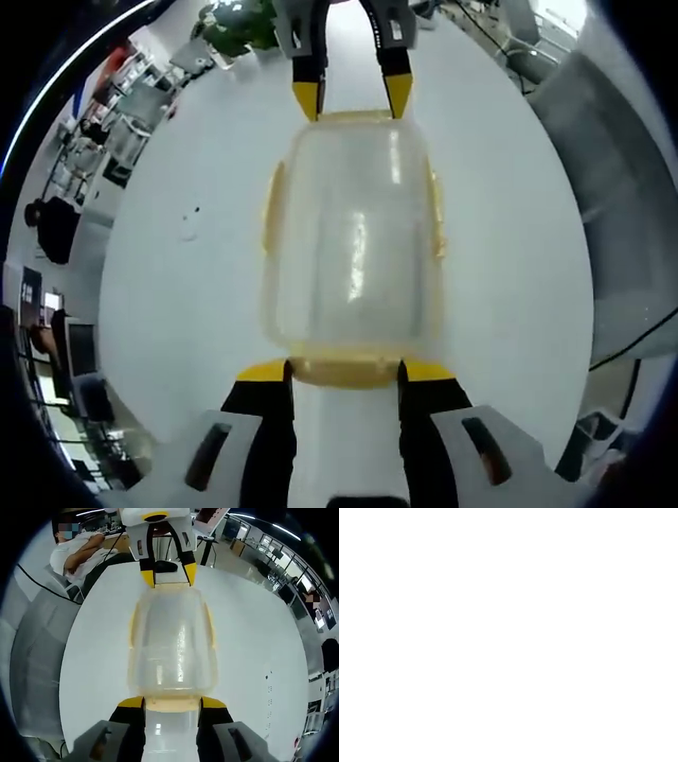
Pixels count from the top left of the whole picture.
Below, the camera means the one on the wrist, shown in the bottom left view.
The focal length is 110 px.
Now determine: the spot at column 225, row 602 or the spot at column 223, row 681, which is farther from the camera?
Answer:
spot at column 225, row 602
Give the depth of the spot at column 101, row 638 relative to the camera. Use mm.
Answer:
236
Could you estimate how far the spot at column 147, row 711 is from the camera? Use mm.
Answer:
184
What is the distance between the camera and the spot at column 262, row 621? Use mm.
Answer:
315
